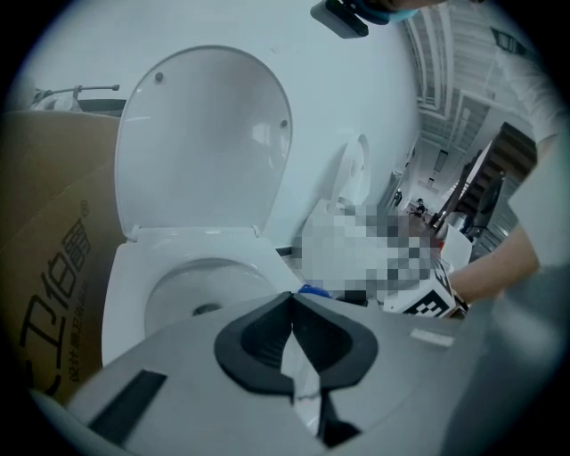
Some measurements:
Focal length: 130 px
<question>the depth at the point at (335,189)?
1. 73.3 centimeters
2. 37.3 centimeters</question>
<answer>1.</answer>
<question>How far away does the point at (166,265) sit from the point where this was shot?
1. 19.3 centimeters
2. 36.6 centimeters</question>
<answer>1.</answer>
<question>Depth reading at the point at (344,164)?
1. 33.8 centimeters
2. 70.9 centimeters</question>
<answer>2.</answer>
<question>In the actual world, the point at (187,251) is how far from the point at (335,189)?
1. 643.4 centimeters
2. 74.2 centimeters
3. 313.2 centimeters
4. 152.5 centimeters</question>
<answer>2.</answer>
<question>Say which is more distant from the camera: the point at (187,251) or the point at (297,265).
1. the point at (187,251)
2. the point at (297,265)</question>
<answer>2.</answer>
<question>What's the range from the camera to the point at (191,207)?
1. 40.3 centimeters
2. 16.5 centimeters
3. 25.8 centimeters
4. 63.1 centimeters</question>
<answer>3.</answer>
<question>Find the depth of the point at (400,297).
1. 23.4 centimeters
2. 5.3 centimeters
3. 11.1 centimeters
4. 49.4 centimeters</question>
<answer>3.</answer>
